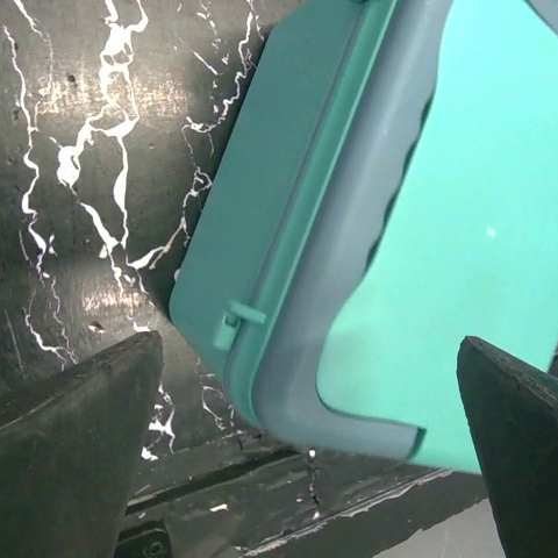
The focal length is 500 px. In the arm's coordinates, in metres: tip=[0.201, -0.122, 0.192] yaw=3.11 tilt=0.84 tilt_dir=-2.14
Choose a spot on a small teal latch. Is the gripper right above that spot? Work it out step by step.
Small teal latch: pixel (240, 313)
Spot straight below the gripper: (261, 318)
Error right in the image ≈ -0.005 m
Error up in the image ≈ 0.001 m
Image right, in the arm's axes = (cos(yaw), sin(yaw)) = (cos(3.11), sin(3.11)) = (-1.000, 0.032)
Image up, in the arm's axes = (-sin(yaw), cos(yaw)) = (-0.032, -1.000)
Move = error right × image right + error up × image up = -0.005 × (-1.000, 0.032) + 0.001 × (-0.032, -1.000) = (0.005, -0.001) m
Target = tip + move = (0.201, -0.122) + (0.005, -0.001) = (0.206, -0.123) m
Length of the move = √(0.005² + (-0.001)²) = 0.005 m
Lined up (within 0.02 m)? 0.005 < 0.02, so yes
